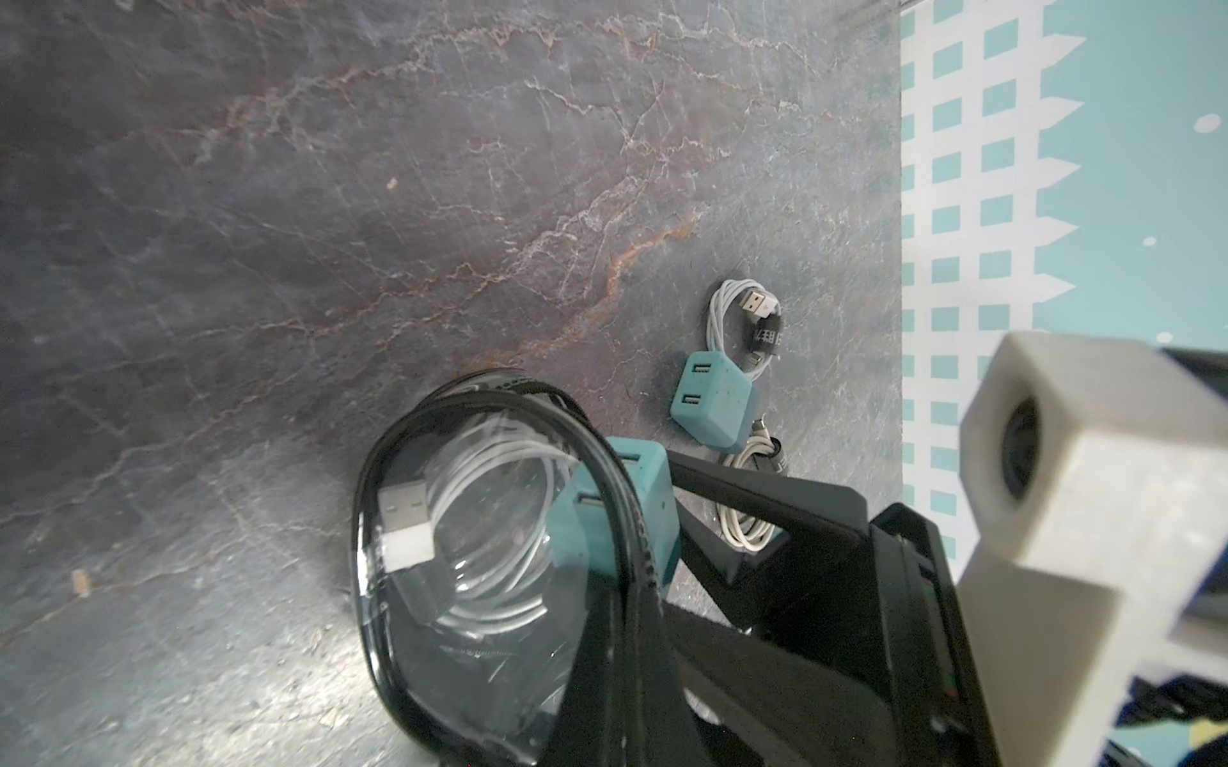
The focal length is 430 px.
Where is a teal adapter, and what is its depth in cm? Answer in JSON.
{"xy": [714, 397], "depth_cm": 22.6}
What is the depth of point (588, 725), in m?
0.060
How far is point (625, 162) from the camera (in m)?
0.212
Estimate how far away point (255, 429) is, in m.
0.118
